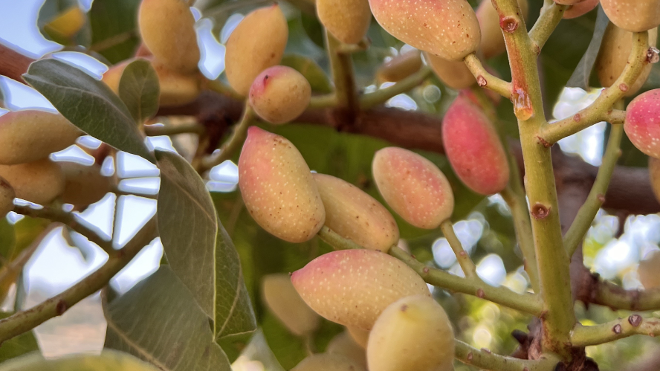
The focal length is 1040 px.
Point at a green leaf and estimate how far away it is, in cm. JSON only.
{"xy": [203, 252], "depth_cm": 18.8}
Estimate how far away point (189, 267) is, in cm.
18.9
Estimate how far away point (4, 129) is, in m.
0.203
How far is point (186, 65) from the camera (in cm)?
24.2
